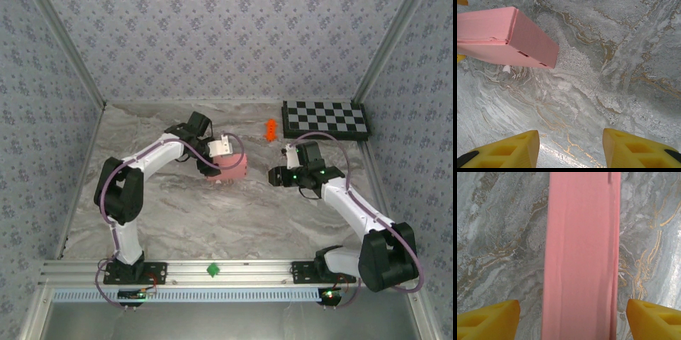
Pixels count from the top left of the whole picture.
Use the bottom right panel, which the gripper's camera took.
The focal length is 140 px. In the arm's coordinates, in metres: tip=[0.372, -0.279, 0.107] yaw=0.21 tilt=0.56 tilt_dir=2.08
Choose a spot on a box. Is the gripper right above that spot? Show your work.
Box: at (581, 260)
Spot straight below the gripper: (572, 307)
Gap right in the picture ≈ 0.008 m
Gap up in the picture ≈ 0.032 m
Picture right, in the arm's axes = (cos(yaw), sin(yaw)) = (cos(0.21), sin(0.21)) = (0.978, 0.208)
Picture up, in the arm's axes = (-sin(yaw), cos(yaw)) = (-0.208, 0.978)
Move = gap right × picture right + gap up × picture up = 0.008 × (0.978, 0.208) + 0.032 × (-0.208, 0.978) = (0.001, 0.033) m
Goal = tip + move = (0.372, -0.279) + (0.001, 0.033) = (0.373, -0.246) m
Length of the move = √(0.001² + 0.033²) = 0.033 m
Lined up (within 0.02 m)? 0.033 ≥ 0.02, so no
